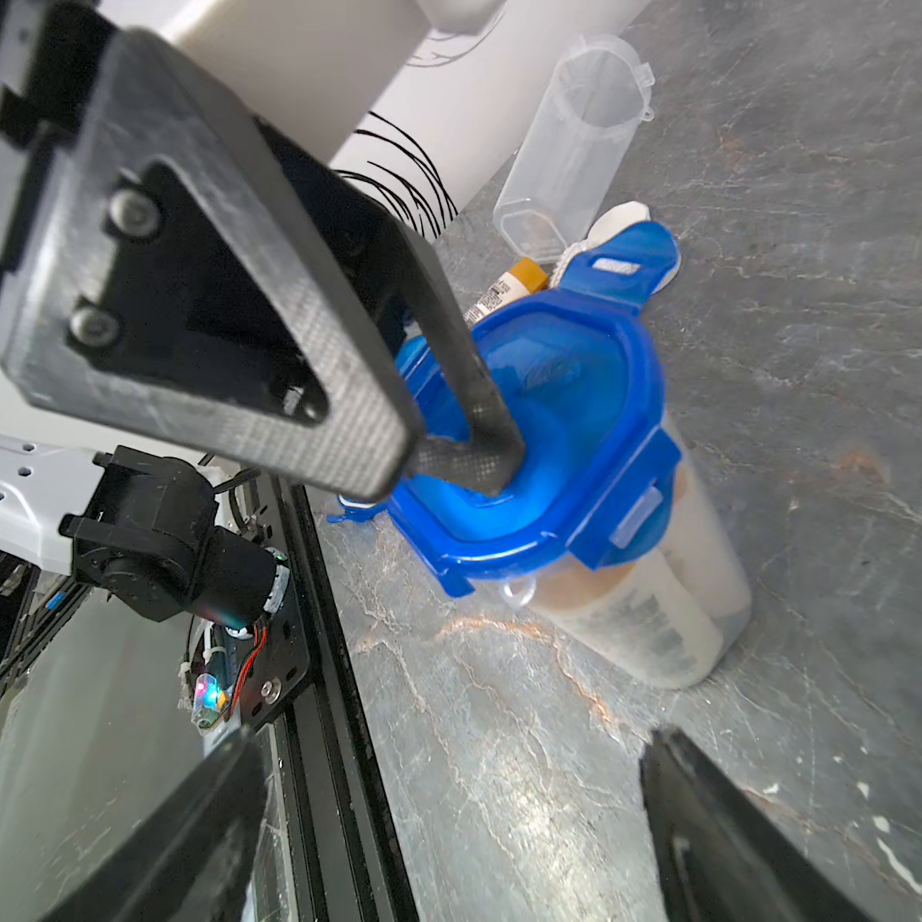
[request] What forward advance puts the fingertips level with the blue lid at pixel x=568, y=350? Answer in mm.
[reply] 77
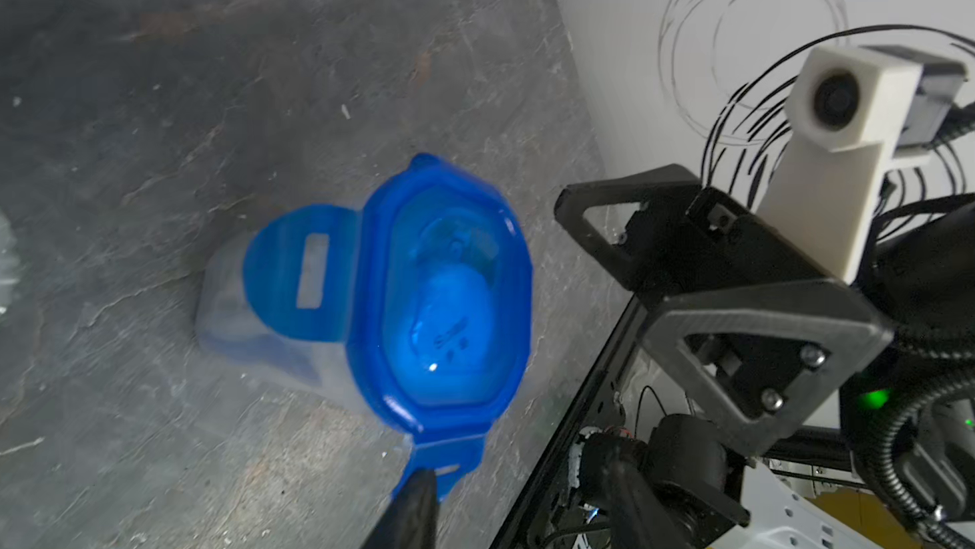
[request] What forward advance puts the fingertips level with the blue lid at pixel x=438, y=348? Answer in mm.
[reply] 45
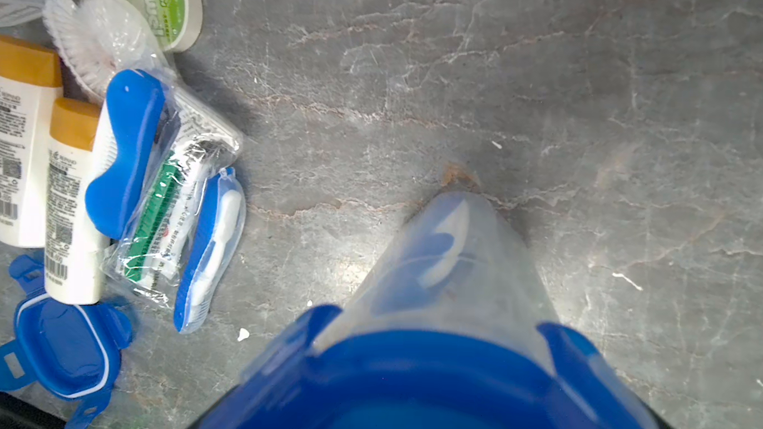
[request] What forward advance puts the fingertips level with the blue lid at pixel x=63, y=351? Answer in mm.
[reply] 137
